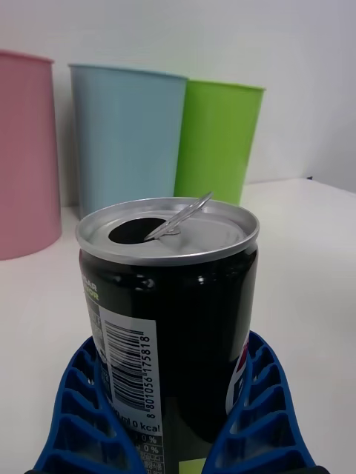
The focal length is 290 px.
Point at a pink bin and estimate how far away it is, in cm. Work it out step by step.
Pixel: (27, 152)
Endpoints: (30, 55), (30, 253)
Size in pixels = 253 - 55 = 198 px
Physical size ≈ 22.1 cm
Distance = focal length · physical size / size in pixels = 290 · 22.1 / 198 = 32.4 cm
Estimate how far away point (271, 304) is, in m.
0.319
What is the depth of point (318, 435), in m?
0.195
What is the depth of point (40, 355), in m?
0.236
